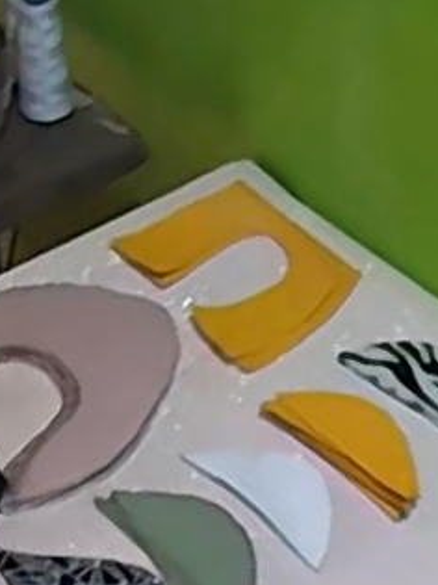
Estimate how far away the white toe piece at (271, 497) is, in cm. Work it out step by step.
Endpoints: (185, 454), (319, 569)
True size ~ 10.5 cm
Size in pixels = sqrt((319 - 185)**2 + (569 - 454)**2) = 177 px
Focal length ~ 1190 px
Depth = focal length * true size / size in pixels = 1190 * 10.5 / 177 = 70.6 cm
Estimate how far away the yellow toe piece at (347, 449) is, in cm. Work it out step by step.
Endpoints: (276, 393), (415, 505)
True size ~ 10.9 cm
Size in pixels = sqrt((415 - 276)**2 + (505 - 393)**2) = 179 px
Depth = focal length * true size / size in pixels = 1190 * 10.9 / 179 = 72.5 cm
